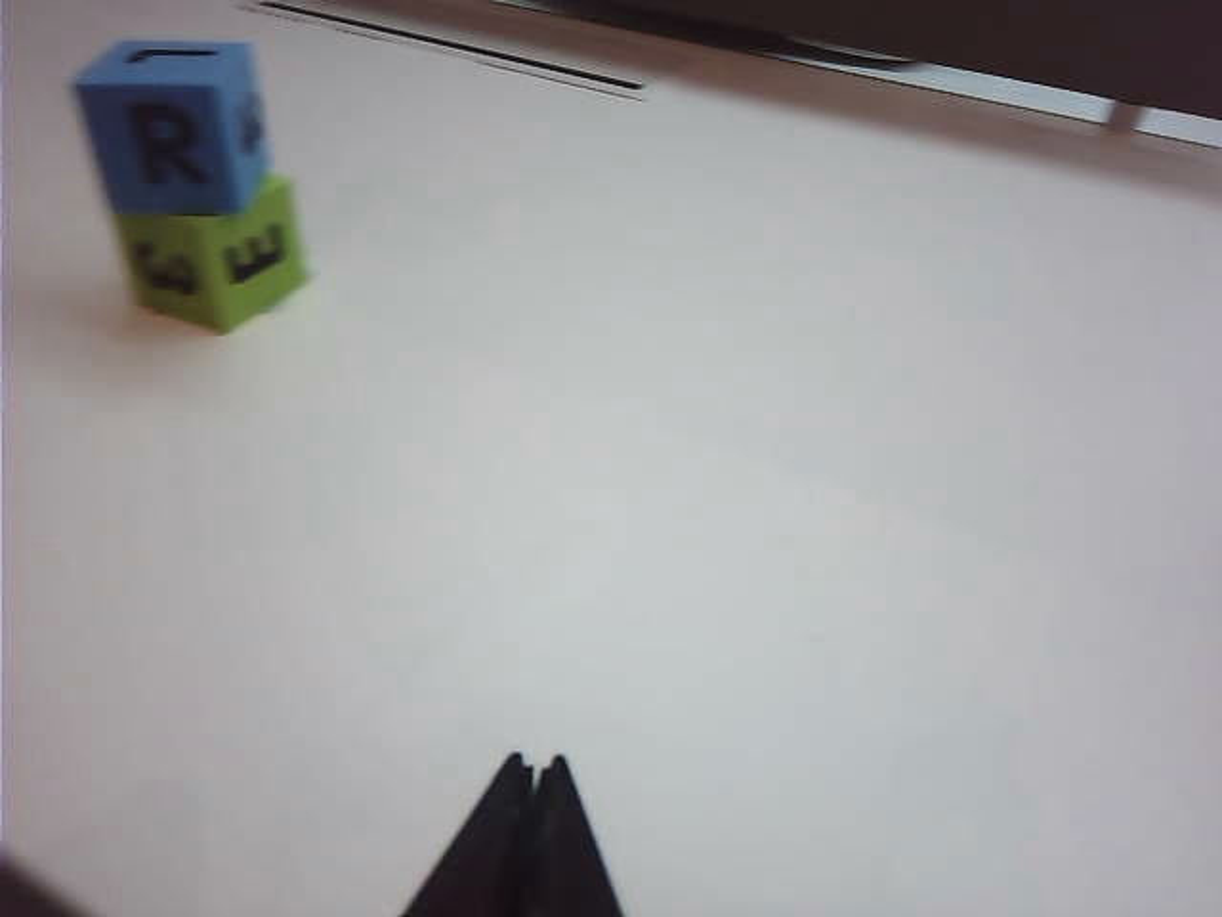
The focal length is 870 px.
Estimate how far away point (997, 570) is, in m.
0.285
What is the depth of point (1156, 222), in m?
0.504
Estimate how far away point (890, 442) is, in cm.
33.4
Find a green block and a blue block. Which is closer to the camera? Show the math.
Green block: pixel (210, 272), depth ≈ 34.6 cm
Blue block: pixel (172, 106), depth ≈ 31.1 cm
Compare the depths: 31.1 < 34.6
Closer to the camera: blue block
